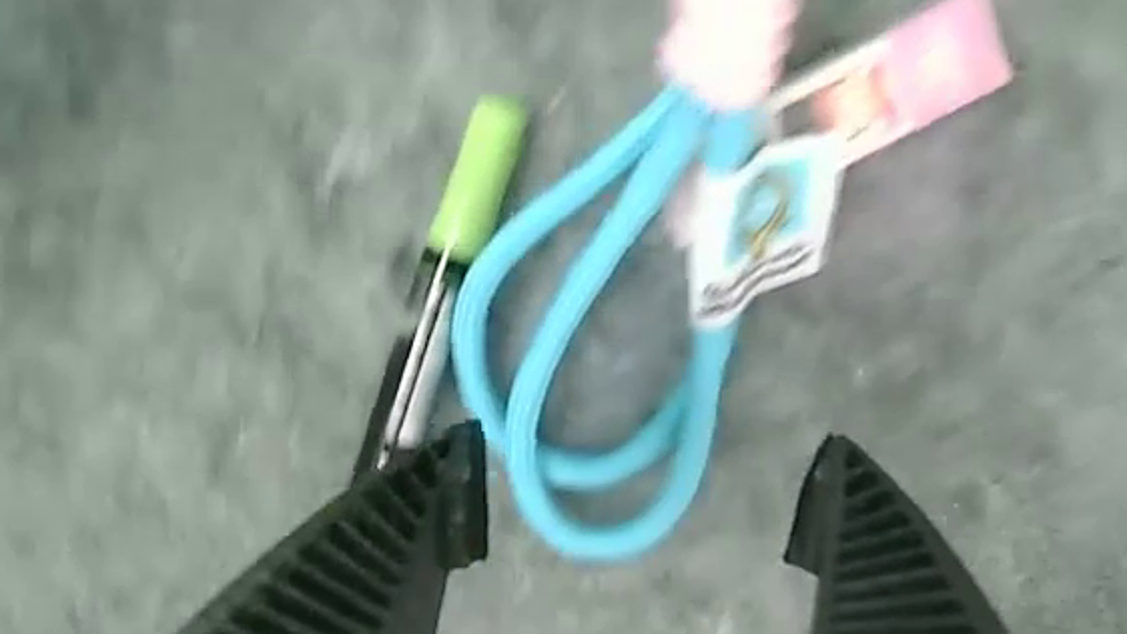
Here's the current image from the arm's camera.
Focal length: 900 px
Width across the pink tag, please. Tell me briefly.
Maybe 1.7 cm.
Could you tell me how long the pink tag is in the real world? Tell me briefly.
Somewhere around 3.2 cm.
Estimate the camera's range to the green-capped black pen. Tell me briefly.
Roughly 15.1 cm from the viewpoint.
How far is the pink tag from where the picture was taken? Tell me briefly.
That's 15.2 cm.
